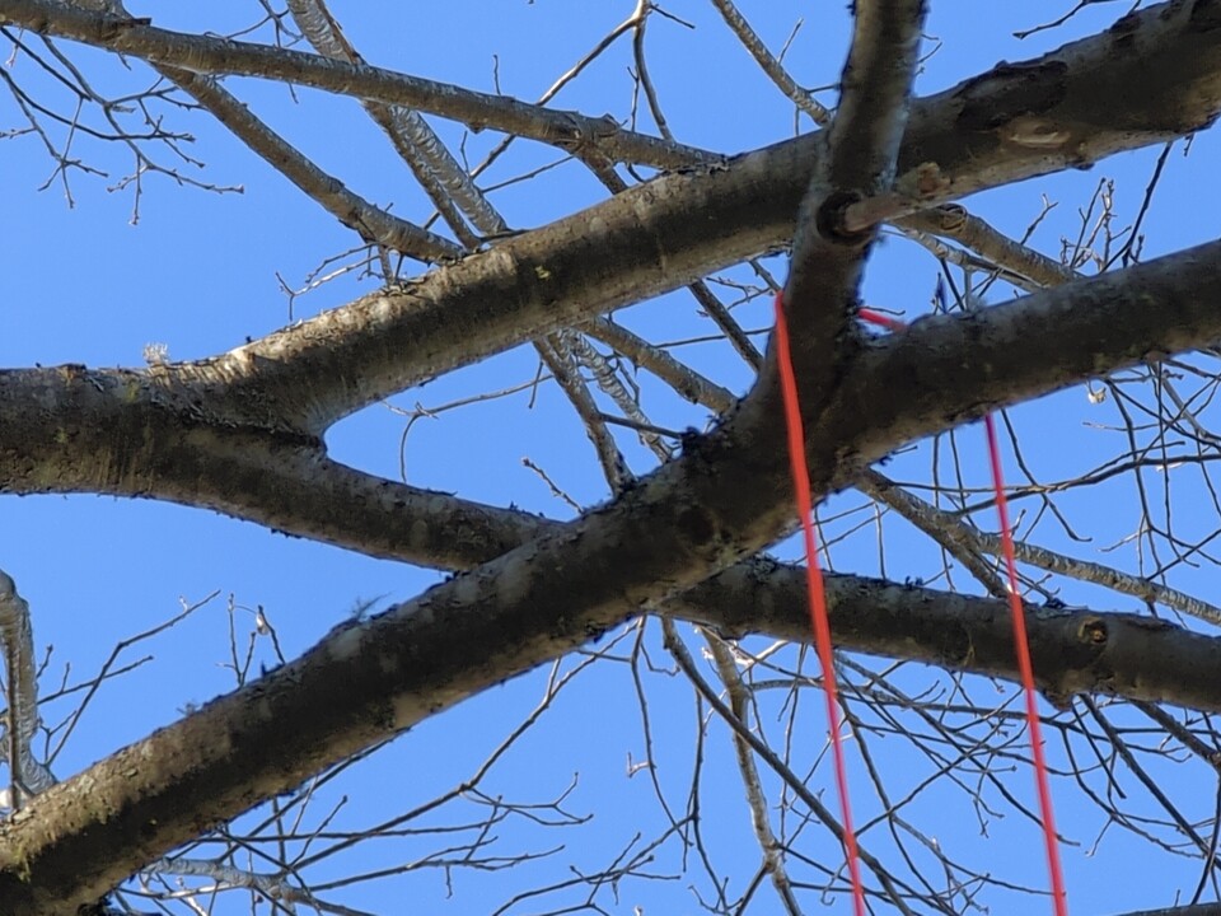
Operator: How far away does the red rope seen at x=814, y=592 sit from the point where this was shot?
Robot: Approximately 283.9 centimeters
